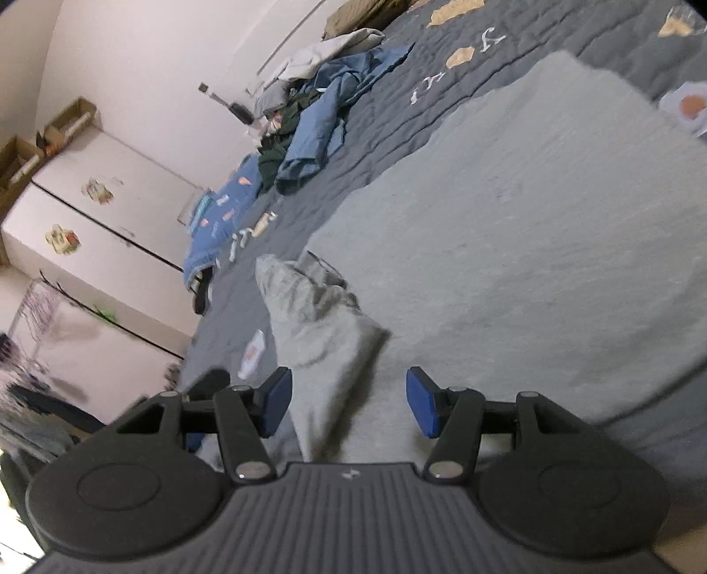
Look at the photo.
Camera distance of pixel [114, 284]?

1.67 meters

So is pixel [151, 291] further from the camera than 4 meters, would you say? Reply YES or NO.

NO

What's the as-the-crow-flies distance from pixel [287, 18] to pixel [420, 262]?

1.82 meters

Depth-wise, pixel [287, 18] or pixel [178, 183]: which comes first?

Pixel [287, 18]

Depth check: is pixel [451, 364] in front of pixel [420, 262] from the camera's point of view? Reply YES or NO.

YES

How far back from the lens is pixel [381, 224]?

0.30 meters

